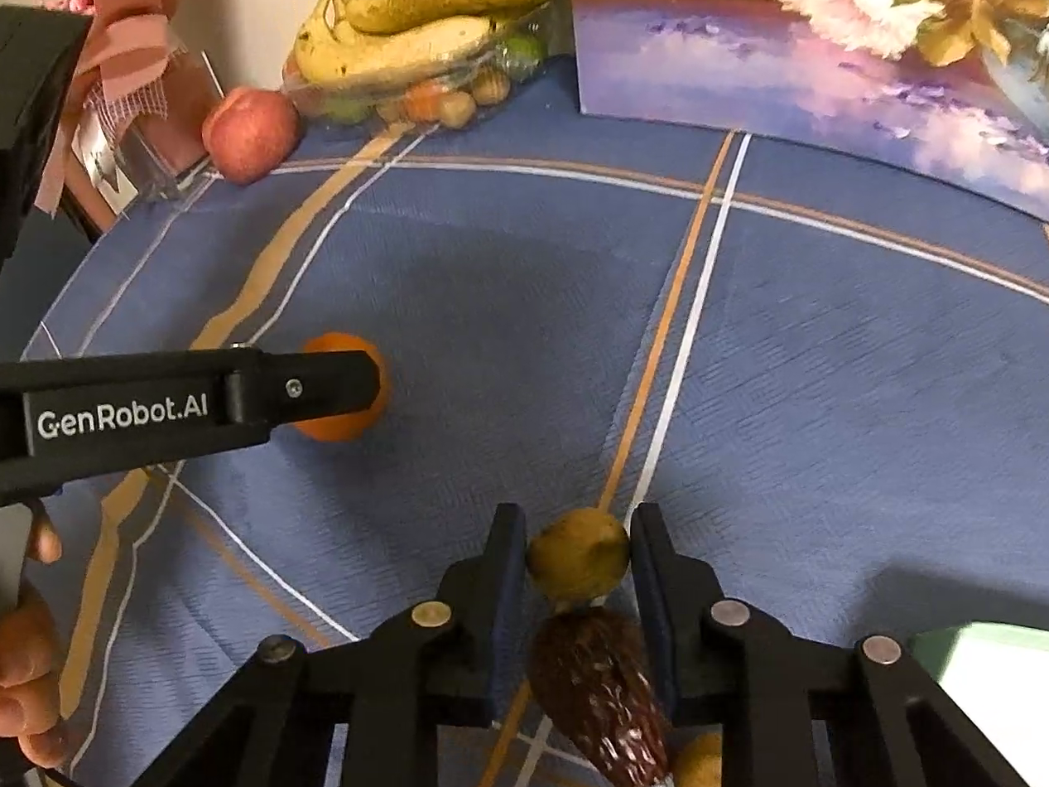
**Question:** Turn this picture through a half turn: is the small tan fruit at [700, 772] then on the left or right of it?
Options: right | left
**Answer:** left

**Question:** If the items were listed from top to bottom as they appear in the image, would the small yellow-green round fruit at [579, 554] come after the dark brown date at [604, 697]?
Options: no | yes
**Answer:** no

